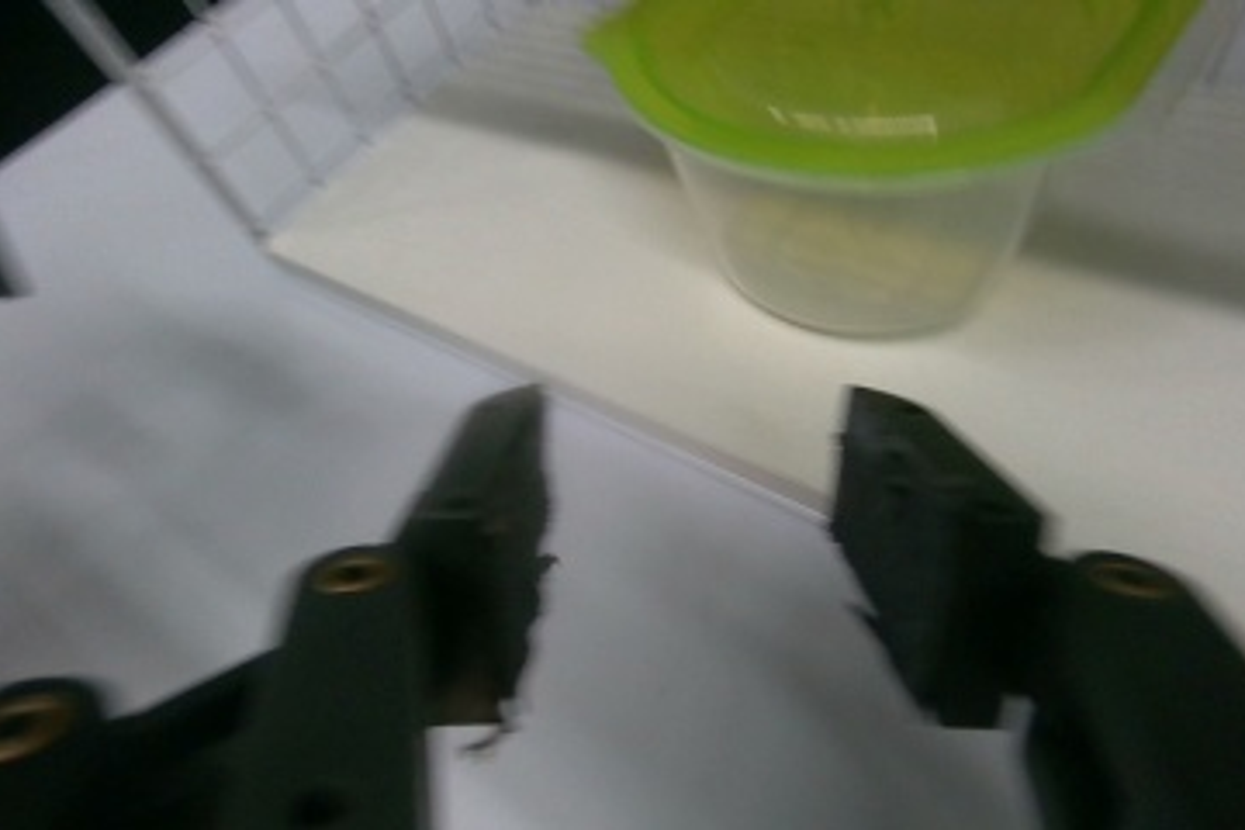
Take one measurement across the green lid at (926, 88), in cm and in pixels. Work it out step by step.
Physical size: about 8.7 cm
Endpoints: (620, 88), (1142, 88)
Size in pixels = 1142 - 620 = 522 px
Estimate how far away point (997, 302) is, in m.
0.172
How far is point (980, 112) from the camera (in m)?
0.124
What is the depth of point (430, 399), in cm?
21.4
